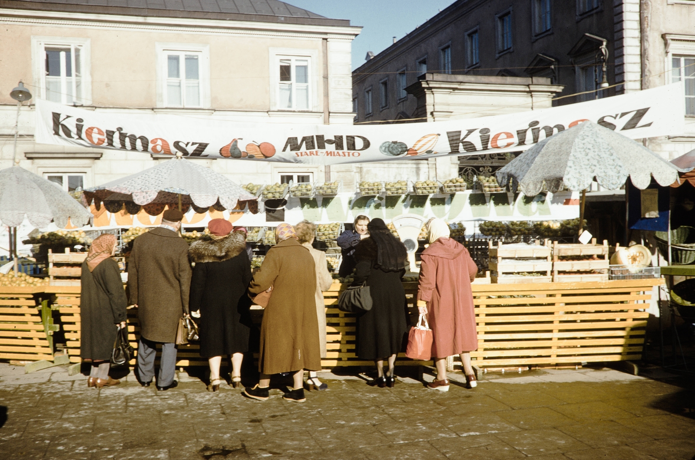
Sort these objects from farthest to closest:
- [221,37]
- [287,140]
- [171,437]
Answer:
[221,37]
[287,140]
[171,437]

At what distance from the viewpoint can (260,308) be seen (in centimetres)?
702

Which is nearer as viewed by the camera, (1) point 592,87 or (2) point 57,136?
(2) point 57,136

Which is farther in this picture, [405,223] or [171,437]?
[405,223]

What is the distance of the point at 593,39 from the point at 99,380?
18834 millimetres

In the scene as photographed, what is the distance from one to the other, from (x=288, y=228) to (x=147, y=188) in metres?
2.52

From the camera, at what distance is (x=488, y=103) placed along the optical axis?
61.9ft

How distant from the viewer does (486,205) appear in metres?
11.2

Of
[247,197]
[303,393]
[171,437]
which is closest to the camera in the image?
[171,437]

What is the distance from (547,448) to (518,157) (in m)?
4.64

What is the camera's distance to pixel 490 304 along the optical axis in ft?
23.0

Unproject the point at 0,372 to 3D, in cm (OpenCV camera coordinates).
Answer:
(-429, 177, 729)

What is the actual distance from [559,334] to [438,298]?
1.88 m

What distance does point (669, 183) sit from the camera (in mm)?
7340

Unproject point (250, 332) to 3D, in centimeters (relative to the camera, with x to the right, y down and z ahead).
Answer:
(-107, 113, 652)

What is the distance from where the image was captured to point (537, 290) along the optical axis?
709 cm

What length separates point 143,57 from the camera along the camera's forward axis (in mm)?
16922

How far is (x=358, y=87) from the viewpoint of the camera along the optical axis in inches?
1547

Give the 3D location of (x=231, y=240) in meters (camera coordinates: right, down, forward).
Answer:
(-1.24, 0.11, 6.29)

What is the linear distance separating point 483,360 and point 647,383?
70.6 inches

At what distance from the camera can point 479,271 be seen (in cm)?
893

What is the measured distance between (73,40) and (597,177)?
14946 millimetres

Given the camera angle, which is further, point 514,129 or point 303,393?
point 514,129
